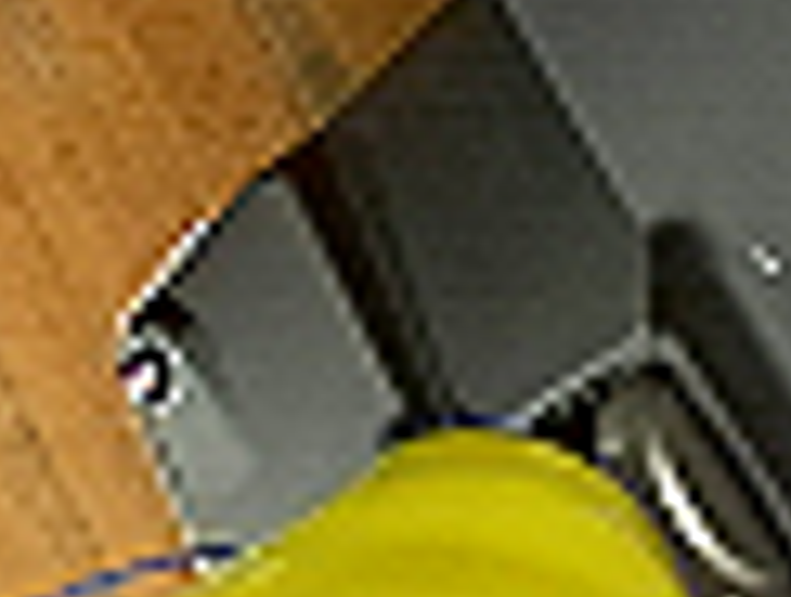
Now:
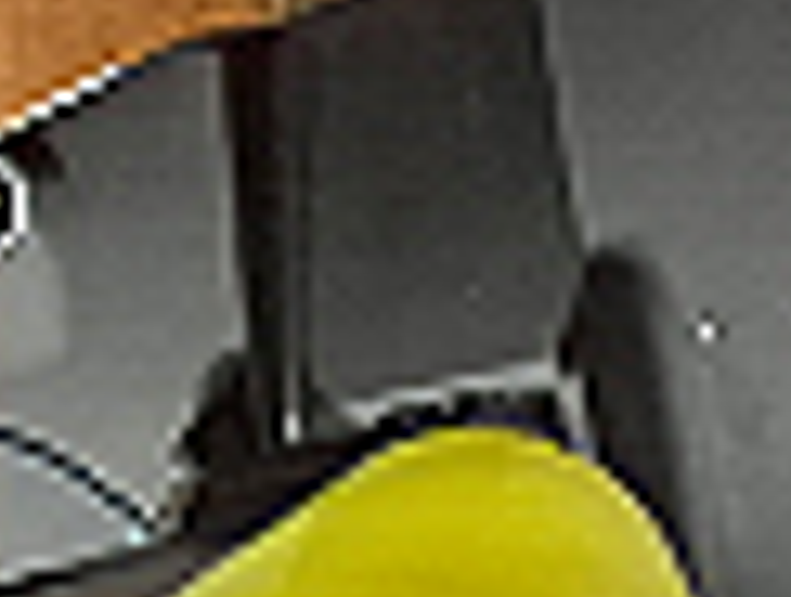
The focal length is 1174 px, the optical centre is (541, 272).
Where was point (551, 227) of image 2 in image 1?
[606, 221]
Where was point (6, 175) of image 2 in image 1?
[157, 343]
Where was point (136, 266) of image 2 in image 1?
[287, 374]
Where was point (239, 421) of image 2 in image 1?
hidden
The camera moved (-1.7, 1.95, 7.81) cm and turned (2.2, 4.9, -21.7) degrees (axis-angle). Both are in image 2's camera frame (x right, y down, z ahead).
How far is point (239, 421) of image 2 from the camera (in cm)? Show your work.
In image 1: hidden, so can't triangulate
Depth ≈ 57.2 cm
